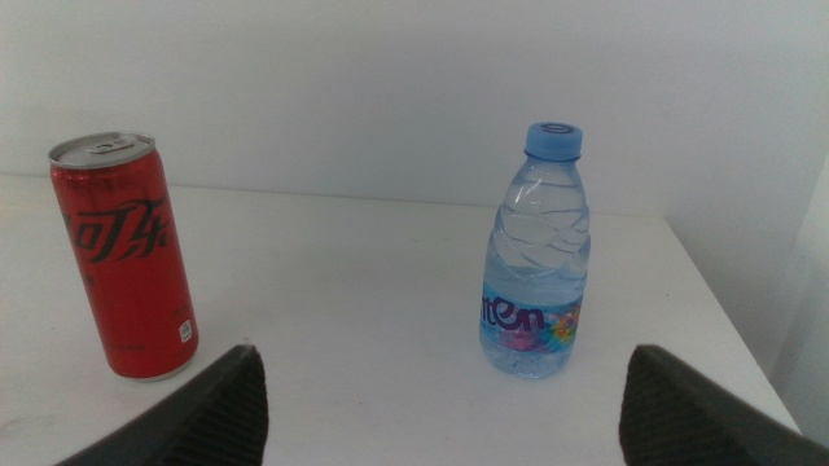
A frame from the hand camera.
**Question:** how far is the can at column 126, row 259 in front of gripper along the direction its pointing
**Answer:** 20.4cm.

**Question:** can u tell if the can at column 126, row 259 is left or right of gripper
**Answer:** Left.

